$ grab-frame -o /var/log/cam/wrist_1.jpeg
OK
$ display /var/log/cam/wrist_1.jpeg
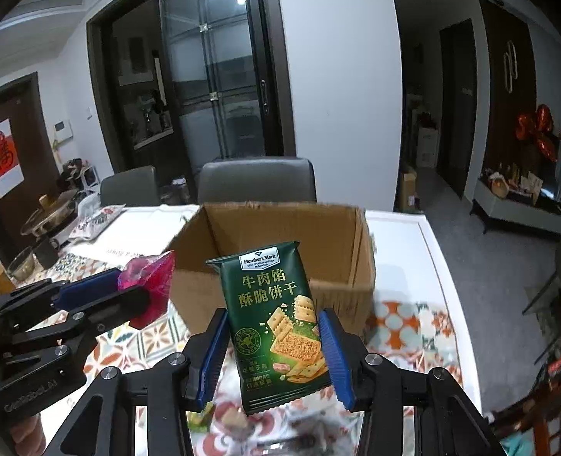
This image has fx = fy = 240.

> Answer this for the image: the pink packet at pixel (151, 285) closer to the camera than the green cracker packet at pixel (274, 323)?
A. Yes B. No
B.
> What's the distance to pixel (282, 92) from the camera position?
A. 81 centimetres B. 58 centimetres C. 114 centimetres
C.
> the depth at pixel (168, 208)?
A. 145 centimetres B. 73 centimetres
B.
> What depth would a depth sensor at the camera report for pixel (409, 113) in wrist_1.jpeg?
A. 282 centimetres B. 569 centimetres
A.
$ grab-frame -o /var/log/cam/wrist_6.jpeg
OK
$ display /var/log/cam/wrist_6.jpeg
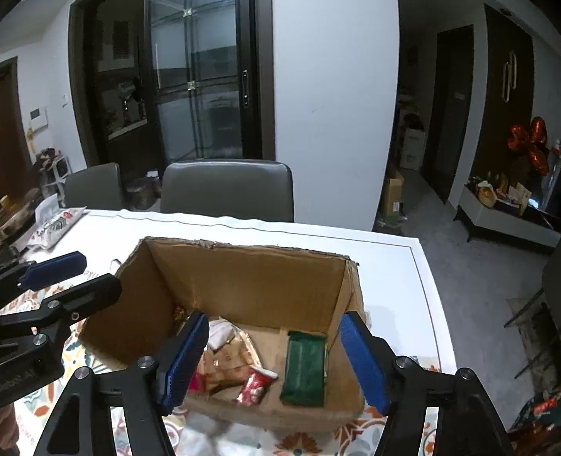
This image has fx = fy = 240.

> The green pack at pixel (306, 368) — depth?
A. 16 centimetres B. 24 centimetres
B.
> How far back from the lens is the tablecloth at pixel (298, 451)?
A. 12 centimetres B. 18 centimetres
B.
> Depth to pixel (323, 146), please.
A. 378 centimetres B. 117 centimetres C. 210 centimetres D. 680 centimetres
B.
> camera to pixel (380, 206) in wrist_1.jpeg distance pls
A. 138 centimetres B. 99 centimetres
A.
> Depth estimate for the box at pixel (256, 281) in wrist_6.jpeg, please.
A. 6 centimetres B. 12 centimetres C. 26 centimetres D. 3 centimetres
C.
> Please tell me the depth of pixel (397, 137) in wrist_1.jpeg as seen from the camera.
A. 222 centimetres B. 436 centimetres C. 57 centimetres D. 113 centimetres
D.
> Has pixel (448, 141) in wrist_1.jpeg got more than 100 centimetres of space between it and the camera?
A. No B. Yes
B.
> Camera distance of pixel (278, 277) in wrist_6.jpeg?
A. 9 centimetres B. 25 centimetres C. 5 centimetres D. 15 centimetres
B.
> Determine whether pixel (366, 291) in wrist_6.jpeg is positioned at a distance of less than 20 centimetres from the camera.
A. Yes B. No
B.
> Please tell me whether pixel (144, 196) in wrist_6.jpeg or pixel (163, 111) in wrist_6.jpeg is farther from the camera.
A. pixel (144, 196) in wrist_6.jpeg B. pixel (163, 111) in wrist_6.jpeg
A.
